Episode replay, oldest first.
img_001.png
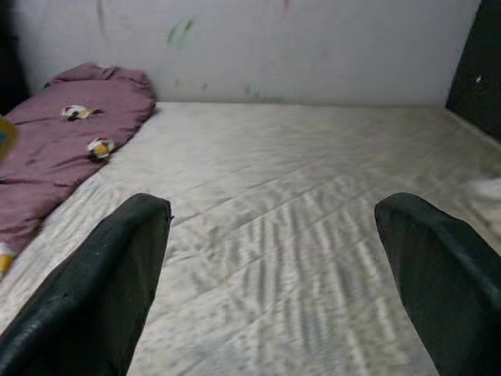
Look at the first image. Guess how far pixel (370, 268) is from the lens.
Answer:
~57.2cm
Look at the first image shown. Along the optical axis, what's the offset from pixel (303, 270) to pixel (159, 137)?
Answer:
~48.3cm
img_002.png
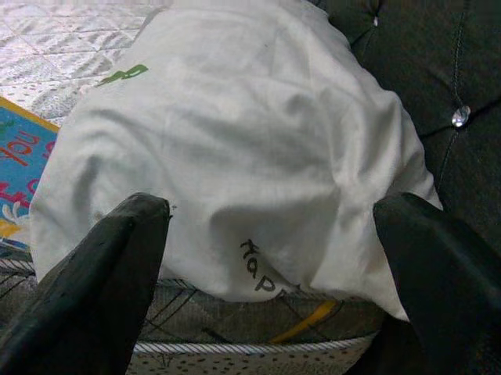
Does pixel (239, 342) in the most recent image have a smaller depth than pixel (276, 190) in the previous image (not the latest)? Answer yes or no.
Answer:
Yes
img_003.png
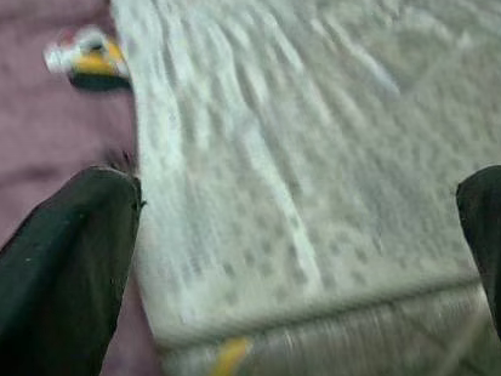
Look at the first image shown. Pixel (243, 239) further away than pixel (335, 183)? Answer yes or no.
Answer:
No
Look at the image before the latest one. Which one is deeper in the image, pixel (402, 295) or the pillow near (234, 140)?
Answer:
The pillow near (234, 140)
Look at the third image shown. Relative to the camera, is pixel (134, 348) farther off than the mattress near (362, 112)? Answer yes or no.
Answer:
No
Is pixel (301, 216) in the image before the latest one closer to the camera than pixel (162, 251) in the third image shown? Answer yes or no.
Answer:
Yes
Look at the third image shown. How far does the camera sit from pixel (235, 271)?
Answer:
~28.6cm
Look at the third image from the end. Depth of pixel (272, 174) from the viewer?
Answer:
~84.8cm
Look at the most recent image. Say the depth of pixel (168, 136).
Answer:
~40.0cm
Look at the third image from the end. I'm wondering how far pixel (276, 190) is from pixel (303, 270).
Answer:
~26.2cm
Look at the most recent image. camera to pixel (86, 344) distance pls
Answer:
~7.7cm
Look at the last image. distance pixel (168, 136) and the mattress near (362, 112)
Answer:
~17.0cm
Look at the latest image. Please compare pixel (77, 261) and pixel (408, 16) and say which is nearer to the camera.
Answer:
Pixel (77, 261)
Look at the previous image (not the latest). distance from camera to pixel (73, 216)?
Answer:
~24.5cm
